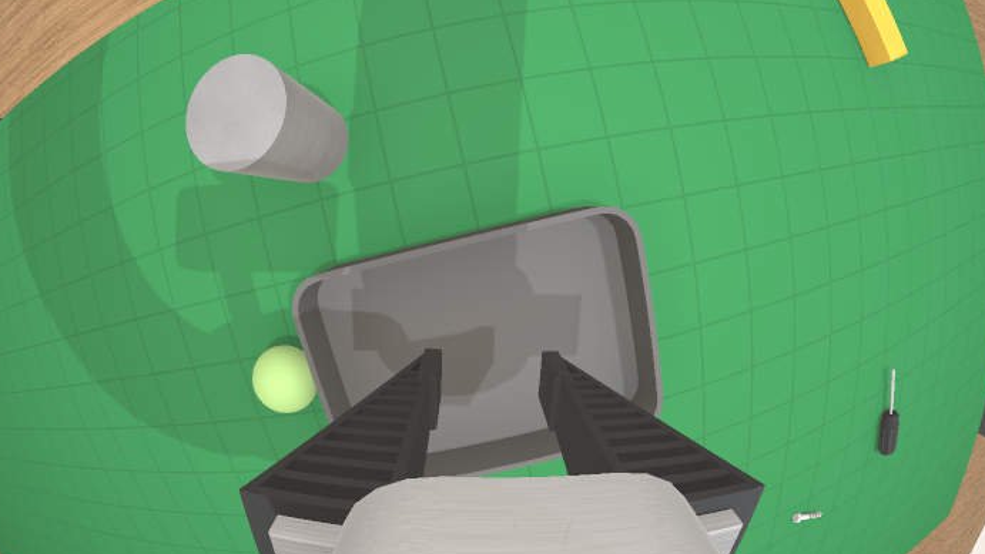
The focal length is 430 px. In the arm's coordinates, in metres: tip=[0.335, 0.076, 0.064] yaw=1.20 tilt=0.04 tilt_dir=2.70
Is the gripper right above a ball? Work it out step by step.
Ball: at (284, 379)
Spot straight below the gripper: (485, 334)
Offset right in the image ~ -0.095 m
Offset up in the image ~ -0.020 m
Image right, in the arm's axes = (cos(yaw), sin(yaw)) = (cos(1.20), sin(1.20)) = (0.362, 0.932)
Image up, in the arm's axes = (-sin(yaw), cos(yaw)) = (-0.932, 0.362)
Move = offset right * image right + offset up * image up = -0.095 * (0.362, 0.932) + (-0.020) * (-0.932, 0.362) = (-0.016, -0.096) m
Goal = tip + move = (0.335, 0.076) + (-0.016, -0.096) = (0.319, -0.020) m
Distance to move = sqrt((-0.016)**2 + (-0.096)**2) = 0.097 m
Lined up (within 0.02 m)? 0.097 >= 0.02, so no
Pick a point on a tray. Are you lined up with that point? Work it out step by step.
Tray: at (489, 329)
Spot straight below the gripper: (485, 334)
Offset right in the image ~ 0.002 m
Offset up in the image ~ 0.002 m
Image right, in the arm's axes = (cos(yaw), sin(yaw)) = (cos(1.20), sin(1.20)) = (0.362, 0.932)
Image up, in the arm's axes = (-sin(yaw), cos(yaw)) = (-0.932, 0.362)
Move = offset right * image right + offset up * image up = 0.002 * (0.362, 0.932) + 0.002 * (-0.932, 0.362) = (-0.001, 0.003) m
Goal = tip + move = (0.335, 0.076) + (-0.001, 0.003) = (0.334, 0.079) m
Distance to move = sqrt((-0.001)**2 + 0.003**2) = 0.003 m
Lined up (within 0.02 m)? 0.003 < 0.02, so yes
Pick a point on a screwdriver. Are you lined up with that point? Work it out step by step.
Screwdriver: at (890, 426)
Spot straight below the gripper: (485, 334)
Offset right in the image ~ 0.343 m
Offset up in the image ~ -0.088 m
Image right, in the arm's axes = (cos(yaw), sin(yaw)) = (cos(1.20), sin(1.20)) = (0.362, 0.932)
Image up, in the arm's axes = (-sin(yaw), cos(yaw)) = (-0.932, 0.362)
Move = offset right * image right + offset up * image up = 0.343 * (0.362, 0.932) + (-0.088) * (-0.932, 0.362) = (0.206, 0.288) m
Goal = tip + move = (0.335, 0.076) + (0.206, 0.288) = (0.541, 0.364) m
Distance to move = sqrt(0.206**2 + 0.288**2) = 0.354 m
Lined up (within 0.02 m)? 0.354 >= 0.02, so no
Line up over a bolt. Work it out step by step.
Bolt: at (806, 516)
Spot straight below the gripper: (485, 334)
Offset right in the image ~ 0.274 m
Offset up in the image ~ -0.165 m
Image right, in the arm's axes = (cos(yaw), sin(yaw)) = (cos(1.20), sin(1.20)) = (0.362, 0.932)
Image up, in the arm's axes = (-sin(yaw), cos(yaw)) = (-0.932, 0.362)
Move = offset right * image right + offset up * image up = 0.274 * (0.362, 0.932) + (-0.165) * (-0.932, 0.362) = (0.253, 0.196) m
Goal = tip + move = (0.335, 0.076) + (0.253, 0.196) = (0.588, 0.272) m
Distance to move = sqrt(0.253**2 + 0.196**2) = 0.320 m
Lined up already (within 0.02 m)? 0.320 >= 0.02, so no
